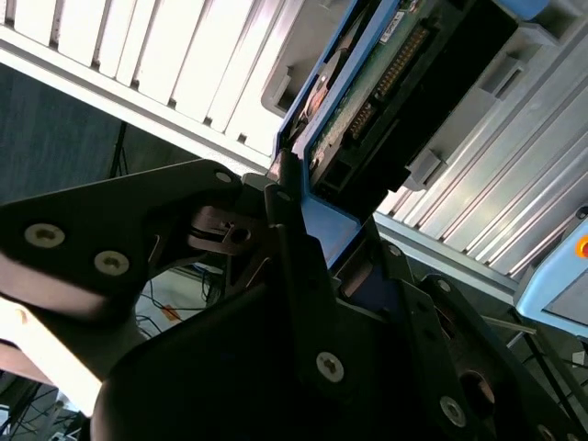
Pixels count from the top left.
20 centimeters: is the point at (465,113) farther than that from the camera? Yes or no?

yes

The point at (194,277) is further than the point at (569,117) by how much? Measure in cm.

101.1

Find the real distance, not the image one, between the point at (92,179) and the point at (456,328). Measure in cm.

147.7

